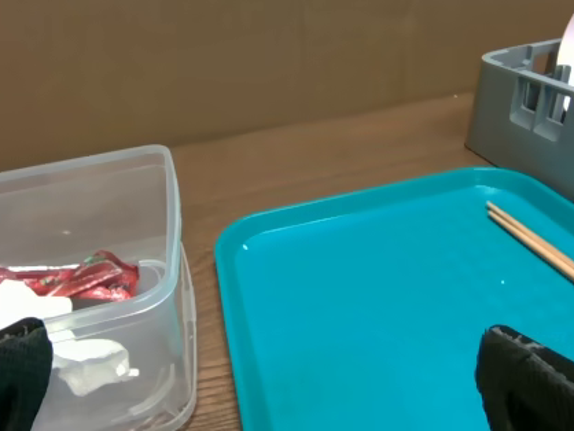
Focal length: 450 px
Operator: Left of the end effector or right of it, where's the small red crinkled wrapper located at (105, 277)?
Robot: That's left.
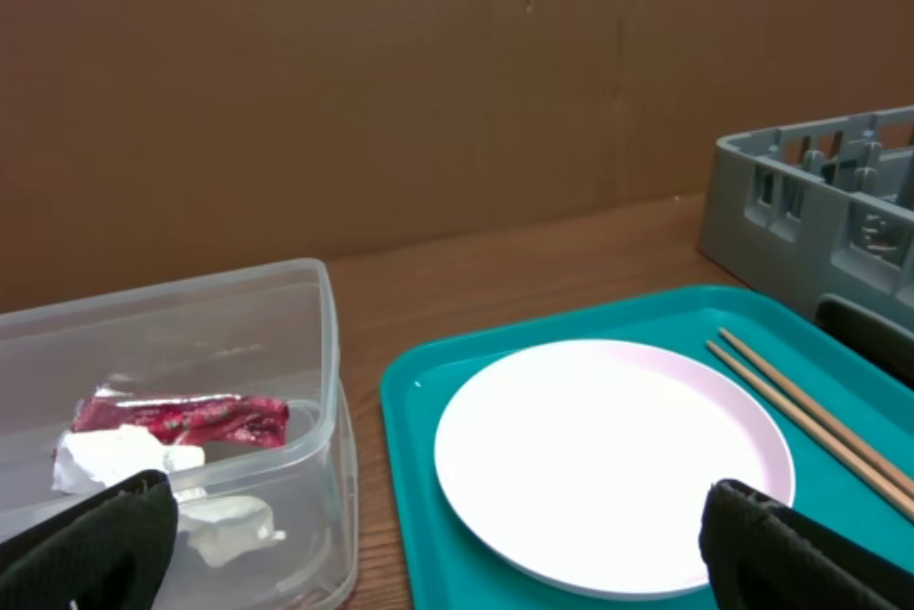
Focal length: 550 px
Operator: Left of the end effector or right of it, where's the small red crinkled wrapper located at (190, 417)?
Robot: That's left.
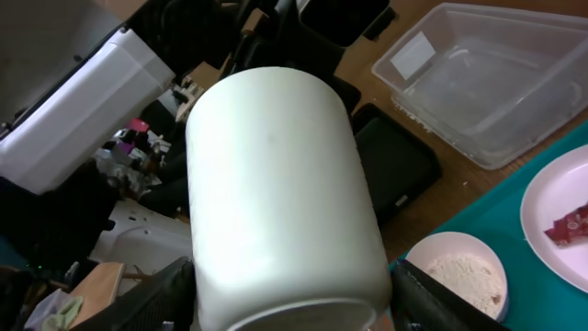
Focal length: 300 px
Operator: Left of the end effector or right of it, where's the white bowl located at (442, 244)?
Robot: That's right.
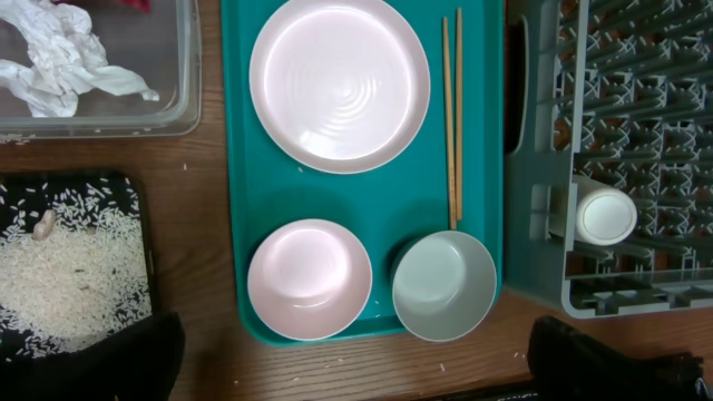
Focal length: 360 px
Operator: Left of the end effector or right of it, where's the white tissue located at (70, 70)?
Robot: That's left.
